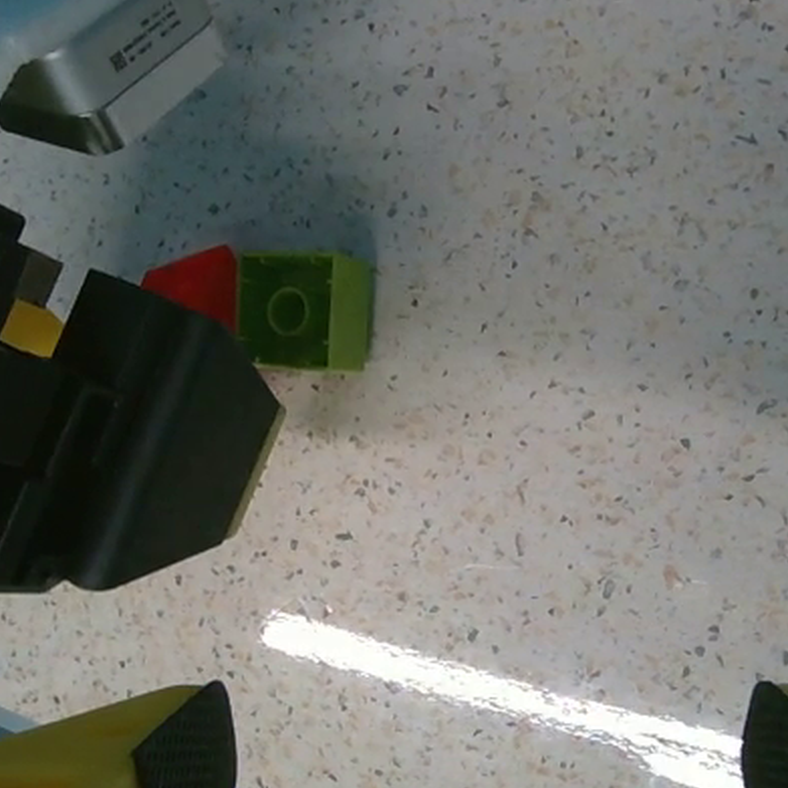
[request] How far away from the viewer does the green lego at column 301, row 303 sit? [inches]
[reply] 8.5in
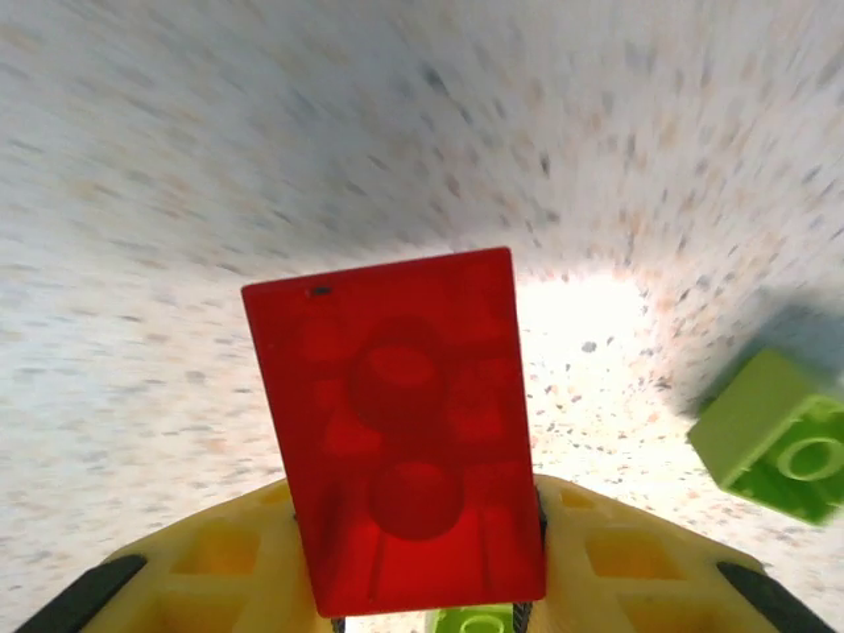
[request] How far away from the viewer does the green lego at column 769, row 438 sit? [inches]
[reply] 4.5in
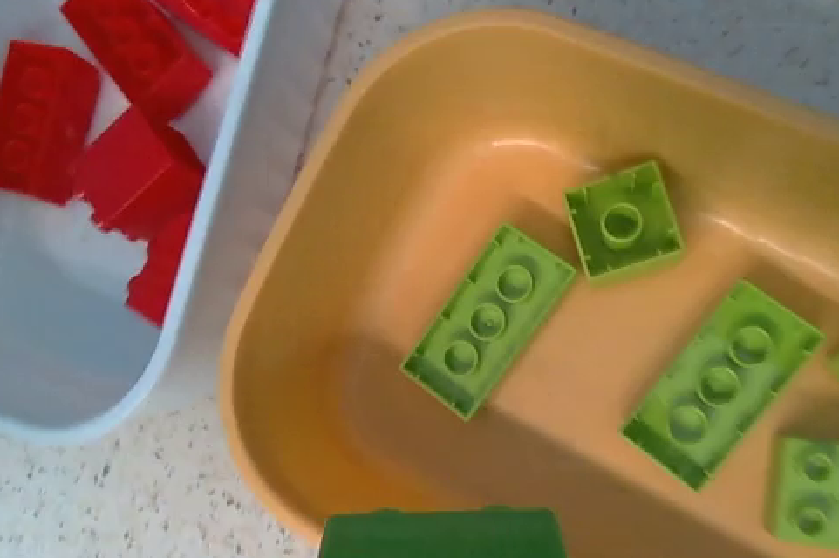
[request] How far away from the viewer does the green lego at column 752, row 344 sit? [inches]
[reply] 8.6in
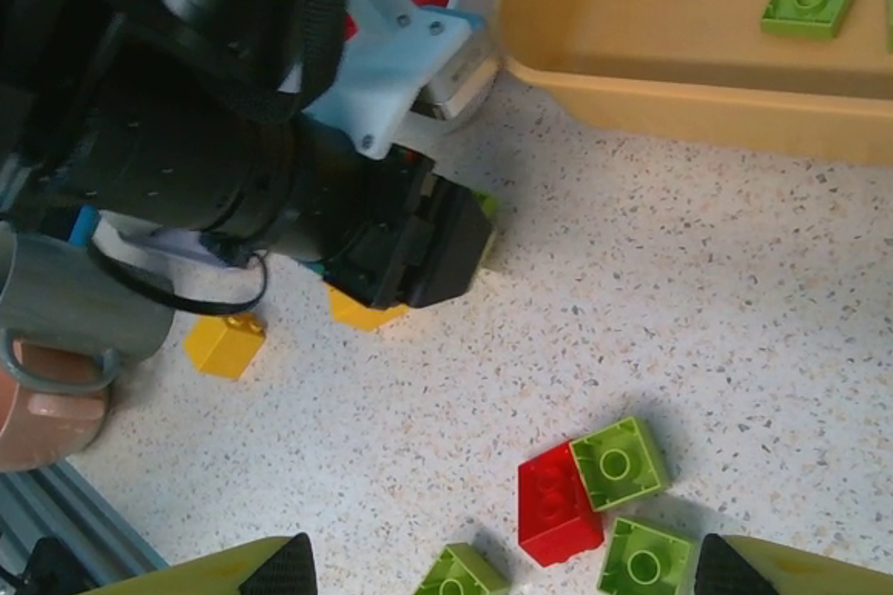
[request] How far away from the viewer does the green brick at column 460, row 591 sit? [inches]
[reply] 10.9in
